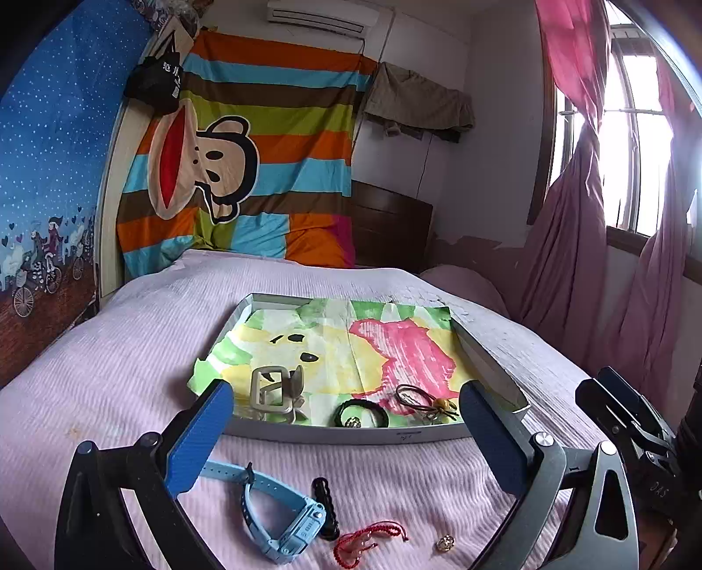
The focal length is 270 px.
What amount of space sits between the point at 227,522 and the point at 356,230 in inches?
67.32

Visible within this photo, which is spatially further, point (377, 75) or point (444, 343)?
point (377, 75)

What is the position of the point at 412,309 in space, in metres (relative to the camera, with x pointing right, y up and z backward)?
(0.111, -0.006, -0.448)

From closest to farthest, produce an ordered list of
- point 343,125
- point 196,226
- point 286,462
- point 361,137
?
point 286,462 < point 196,226 < point 343,125 < point 361,137

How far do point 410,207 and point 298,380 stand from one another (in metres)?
1.767

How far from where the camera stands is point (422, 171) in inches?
67.22

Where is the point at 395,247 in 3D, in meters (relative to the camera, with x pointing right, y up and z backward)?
(0.339, 0.400, -1.815)

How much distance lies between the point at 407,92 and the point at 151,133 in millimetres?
1607

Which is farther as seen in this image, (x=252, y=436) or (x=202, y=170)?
(x=202, y=170)

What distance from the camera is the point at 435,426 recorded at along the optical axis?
0.213 m

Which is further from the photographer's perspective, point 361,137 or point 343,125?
point 361,137

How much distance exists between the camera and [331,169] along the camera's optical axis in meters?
1.456

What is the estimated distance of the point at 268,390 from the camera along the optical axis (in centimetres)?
22.7

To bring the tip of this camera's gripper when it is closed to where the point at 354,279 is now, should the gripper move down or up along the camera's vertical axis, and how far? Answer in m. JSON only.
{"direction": "up", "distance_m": 0.093}

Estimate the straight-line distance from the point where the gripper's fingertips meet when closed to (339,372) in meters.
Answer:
0.191

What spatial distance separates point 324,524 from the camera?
15.2cm

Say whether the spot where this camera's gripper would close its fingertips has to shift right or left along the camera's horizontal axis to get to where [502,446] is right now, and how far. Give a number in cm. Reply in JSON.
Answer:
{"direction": "right", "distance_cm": 4.9}

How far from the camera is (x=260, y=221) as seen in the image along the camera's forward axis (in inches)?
50.35

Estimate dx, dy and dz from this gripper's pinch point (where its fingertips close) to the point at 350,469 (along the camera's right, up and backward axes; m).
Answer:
(0.003, -0.104, -0.069)

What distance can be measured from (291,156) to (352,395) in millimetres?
1492

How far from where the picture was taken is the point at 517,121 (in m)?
1.033

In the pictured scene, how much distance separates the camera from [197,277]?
0.409 metres

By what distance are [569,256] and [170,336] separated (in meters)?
1.189

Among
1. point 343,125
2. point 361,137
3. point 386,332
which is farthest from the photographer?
point 361,137

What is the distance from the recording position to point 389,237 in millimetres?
1782

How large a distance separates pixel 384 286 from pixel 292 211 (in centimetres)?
100.0

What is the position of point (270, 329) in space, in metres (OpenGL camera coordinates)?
(-0.107, -0.034, -0.370)
